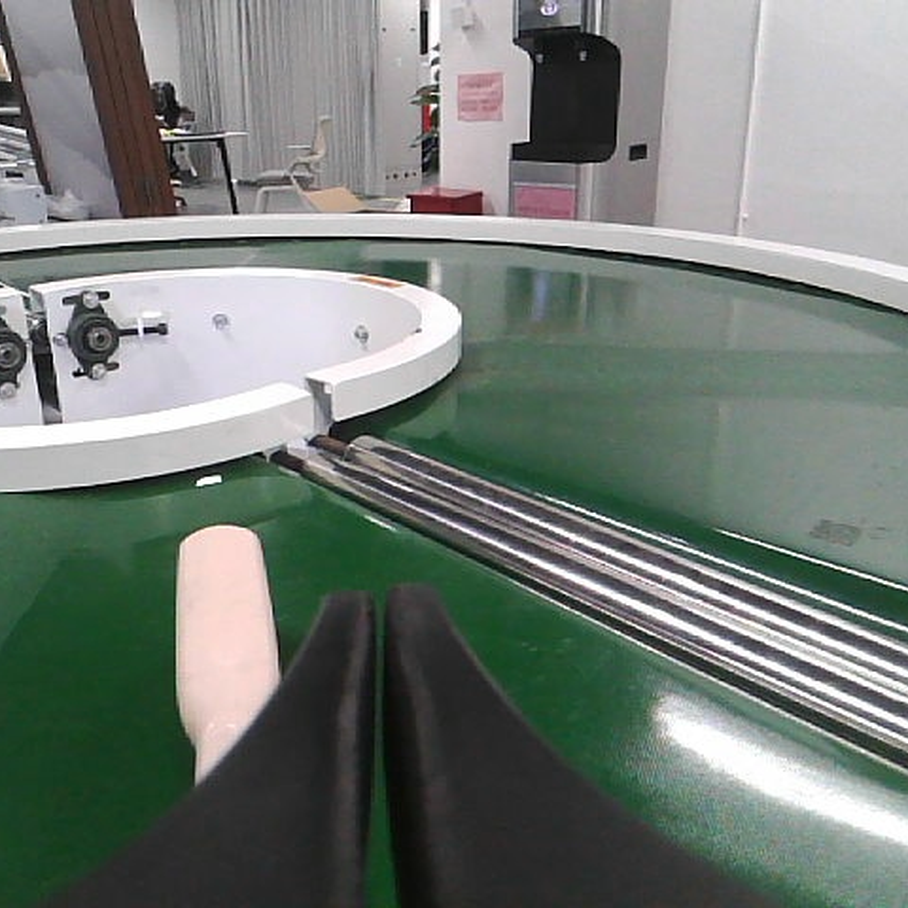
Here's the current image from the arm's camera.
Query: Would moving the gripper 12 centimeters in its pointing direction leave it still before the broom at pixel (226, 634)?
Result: yes
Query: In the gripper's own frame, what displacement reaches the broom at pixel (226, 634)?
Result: It's 0.052 meters to the left, 0.129 meters down and 0.199 meters forward.
